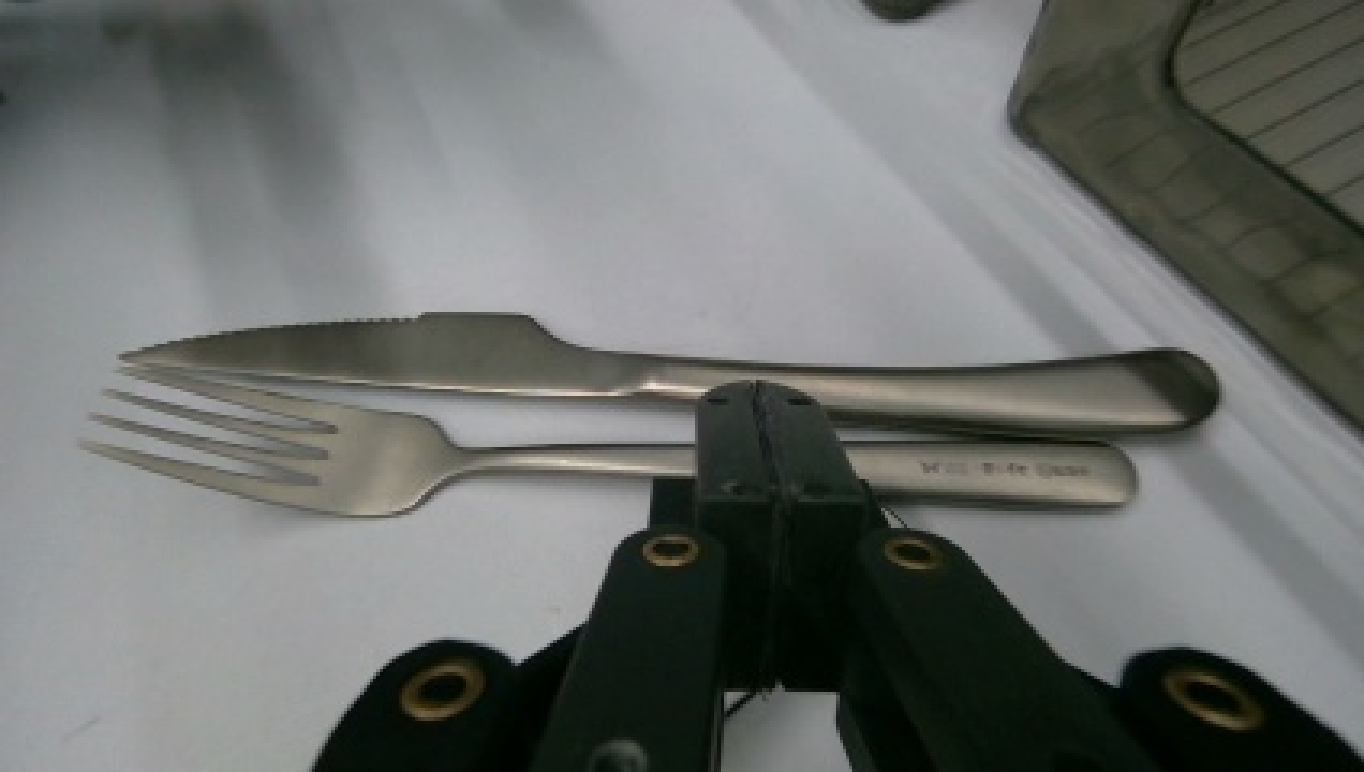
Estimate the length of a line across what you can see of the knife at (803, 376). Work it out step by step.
Actual size ≈ 22.6 cm
Edges: (172, 344), (1216, 398)
Size in the image = √((1216 − 172)² + (398 − 344)²) = 1045 px
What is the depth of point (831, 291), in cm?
15.6
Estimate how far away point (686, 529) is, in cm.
7.1
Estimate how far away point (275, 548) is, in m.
0.143
